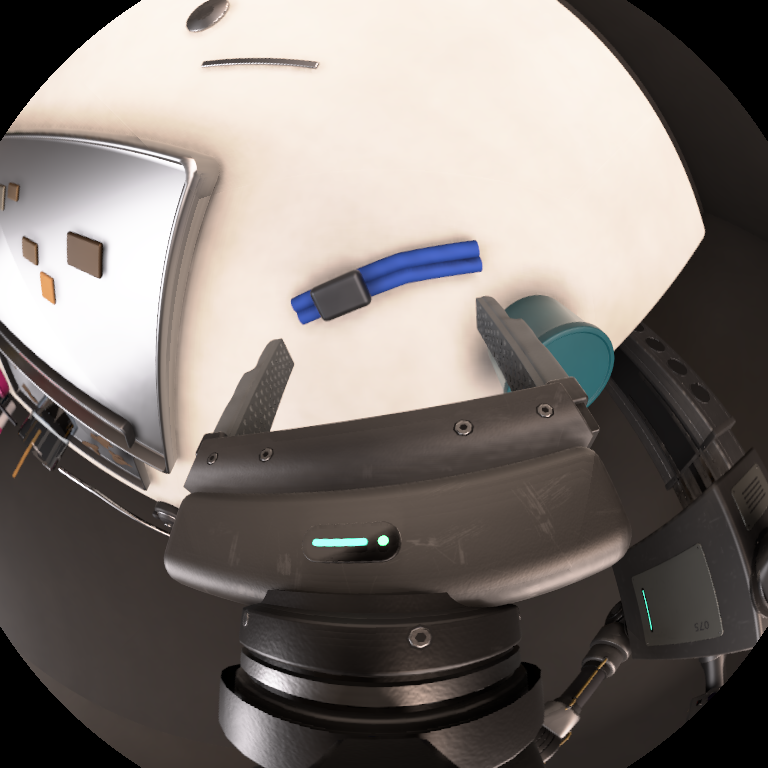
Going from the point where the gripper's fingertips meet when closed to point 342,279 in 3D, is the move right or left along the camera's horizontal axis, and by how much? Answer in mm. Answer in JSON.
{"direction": "left", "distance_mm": 32}

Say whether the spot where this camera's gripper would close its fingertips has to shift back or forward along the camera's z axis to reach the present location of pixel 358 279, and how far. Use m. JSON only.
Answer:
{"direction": "forward", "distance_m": 0.070}

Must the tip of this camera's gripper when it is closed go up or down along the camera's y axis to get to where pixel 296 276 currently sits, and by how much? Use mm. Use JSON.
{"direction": "up", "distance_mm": 74}

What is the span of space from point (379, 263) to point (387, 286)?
2.2cm

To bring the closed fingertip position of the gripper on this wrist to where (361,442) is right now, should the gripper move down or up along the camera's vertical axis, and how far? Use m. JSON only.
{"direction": "down", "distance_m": 0.043}

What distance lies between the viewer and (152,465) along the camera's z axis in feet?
1.322

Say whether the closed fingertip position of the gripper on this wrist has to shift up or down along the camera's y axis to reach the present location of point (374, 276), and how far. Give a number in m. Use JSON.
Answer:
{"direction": "up", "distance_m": 0.066}

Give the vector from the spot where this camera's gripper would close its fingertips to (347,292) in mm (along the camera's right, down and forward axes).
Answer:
(-28, -49, 76)

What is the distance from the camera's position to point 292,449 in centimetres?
6.6

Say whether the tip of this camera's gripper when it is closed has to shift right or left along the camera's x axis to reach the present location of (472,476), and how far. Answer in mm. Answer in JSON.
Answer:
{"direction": "right", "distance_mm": 21}

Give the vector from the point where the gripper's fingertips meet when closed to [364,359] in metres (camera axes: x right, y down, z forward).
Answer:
(-0.019, 0.002, 0.157)

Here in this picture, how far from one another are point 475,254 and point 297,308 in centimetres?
17.1

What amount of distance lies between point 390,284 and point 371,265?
0.079ft

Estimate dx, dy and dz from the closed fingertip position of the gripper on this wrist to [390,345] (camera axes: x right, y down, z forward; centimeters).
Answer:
(1.0, -1.2, 14.6)

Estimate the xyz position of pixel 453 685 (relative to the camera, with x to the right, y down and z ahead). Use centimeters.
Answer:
(1.0, 4.2, 2.0)

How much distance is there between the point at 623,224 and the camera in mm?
185

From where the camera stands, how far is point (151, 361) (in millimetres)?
281

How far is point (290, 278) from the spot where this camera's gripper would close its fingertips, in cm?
14.7

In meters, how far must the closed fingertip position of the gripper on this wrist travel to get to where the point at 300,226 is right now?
0.145

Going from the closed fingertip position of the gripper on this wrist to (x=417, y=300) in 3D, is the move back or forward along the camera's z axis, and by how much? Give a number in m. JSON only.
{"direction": "forward", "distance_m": 0.112}
